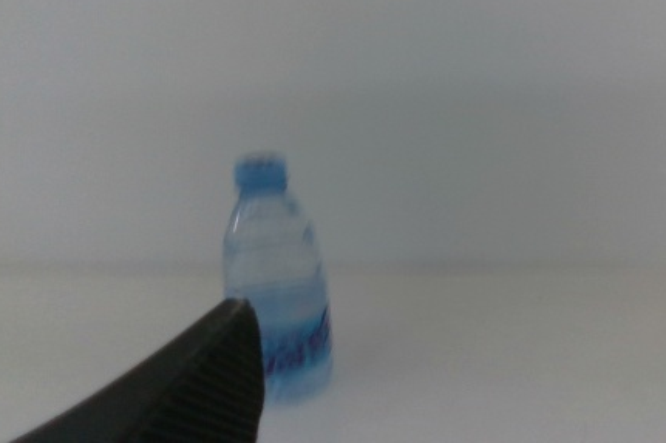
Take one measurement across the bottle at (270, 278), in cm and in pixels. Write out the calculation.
Actual span ≈ 6.1 cm
Edge pixels: (225, 288), (321, 267)
Span in the image = sqrt((321 - 225)^2 + (288 - 267)^2) = 98 px
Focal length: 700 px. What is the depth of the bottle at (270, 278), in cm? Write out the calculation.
Depth = focal length * actual span / span in the image = 700 * 6.1 / 98 = 43.6 cm
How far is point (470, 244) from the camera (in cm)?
64.6
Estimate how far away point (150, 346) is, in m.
0.522
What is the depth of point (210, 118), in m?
0.620
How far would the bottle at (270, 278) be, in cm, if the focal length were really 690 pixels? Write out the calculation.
Depth = focal length * actual span / span in the image = 690 * 6.1 / 98 = 42.9 cm
